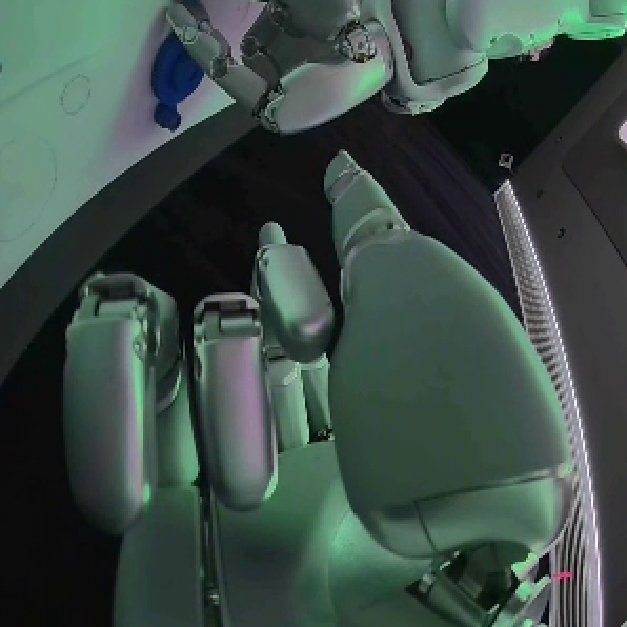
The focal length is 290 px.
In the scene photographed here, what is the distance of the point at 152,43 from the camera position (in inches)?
6.28

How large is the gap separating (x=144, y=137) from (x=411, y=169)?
1.611 m

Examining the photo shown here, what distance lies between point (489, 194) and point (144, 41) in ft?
10.664

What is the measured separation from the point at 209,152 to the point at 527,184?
307.6 cm

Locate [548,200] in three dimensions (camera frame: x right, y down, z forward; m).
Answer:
(2.126, -0.782, 1.904)

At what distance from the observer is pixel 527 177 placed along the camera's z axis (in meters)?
2.238

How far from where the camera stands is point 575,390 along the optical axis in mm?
1230

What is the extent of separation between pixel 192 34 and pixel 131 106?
0.257 ft

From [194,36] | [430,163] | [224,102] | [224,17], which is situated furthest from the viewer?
[430,163]

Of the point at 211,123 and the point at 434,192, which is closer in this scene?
the point at 211,123

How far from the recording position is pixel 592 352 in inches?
46.87

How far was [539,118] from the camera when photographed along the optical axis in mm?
2020

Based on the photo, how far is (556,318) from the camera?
5.024 ft

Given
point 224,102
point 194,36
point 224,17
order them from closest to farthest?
point 194,36, point 224,17, point 224,102

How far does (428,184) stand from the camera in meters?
1.607

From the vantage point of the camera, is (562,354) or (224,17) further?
(562,354)

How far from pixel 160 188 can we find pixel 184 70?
0.503ft

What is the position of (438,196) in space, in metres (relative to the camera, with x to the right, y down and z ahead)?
(0.805, -0.601, 1.639)

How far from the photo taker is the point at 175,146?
29.3 centimetres

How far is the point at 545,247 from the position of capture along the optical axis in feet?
5.921

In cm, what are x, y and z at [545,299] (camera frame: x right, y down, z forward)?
(174.3, -3.6, 167.0)

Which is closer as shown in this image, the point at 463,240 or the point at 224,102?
the point at 224,102
